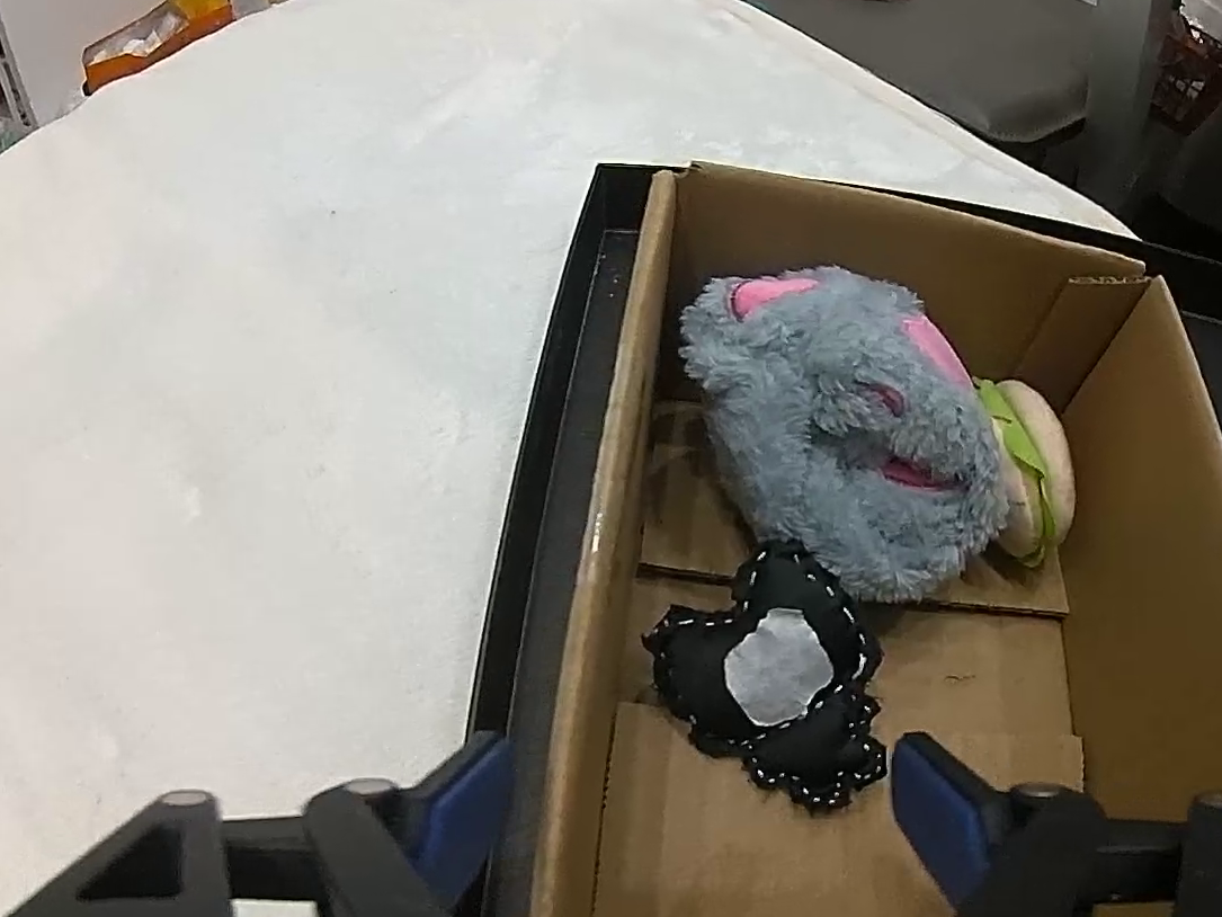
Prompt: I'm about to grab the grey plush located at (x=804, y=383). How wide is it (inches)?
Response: Around 2.4 in across.

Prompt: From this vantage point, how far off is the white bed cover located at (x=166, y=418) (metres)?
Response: Somewhere near 0.277 m.

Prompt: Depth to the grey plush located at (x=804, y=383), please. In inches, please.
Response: I'd estimate 7.9 in.

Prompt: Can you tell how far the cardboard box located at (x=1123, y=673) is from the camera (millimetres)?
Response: I'd say 218 mm.

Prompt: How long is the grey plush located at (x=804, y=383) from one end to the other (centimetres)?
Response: Roughly 8.7 cm at its longest.

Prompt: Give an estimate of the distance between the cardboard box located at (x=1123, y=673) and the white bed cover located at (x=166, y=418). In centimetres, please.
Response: Just about 34.7 cm.

